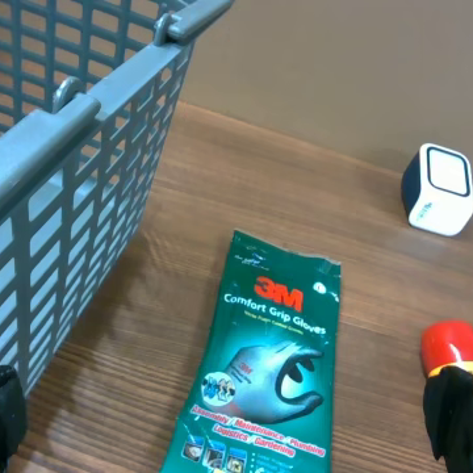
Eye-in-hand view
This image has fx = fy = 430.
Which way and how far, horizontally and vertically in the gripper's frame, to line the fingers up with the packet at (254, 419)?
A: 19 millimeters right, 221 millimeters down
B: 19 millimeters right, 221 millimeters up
A
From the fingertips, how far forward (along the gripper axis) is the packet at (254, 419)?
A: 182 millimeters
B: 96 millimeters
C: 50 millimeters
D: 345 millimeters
A
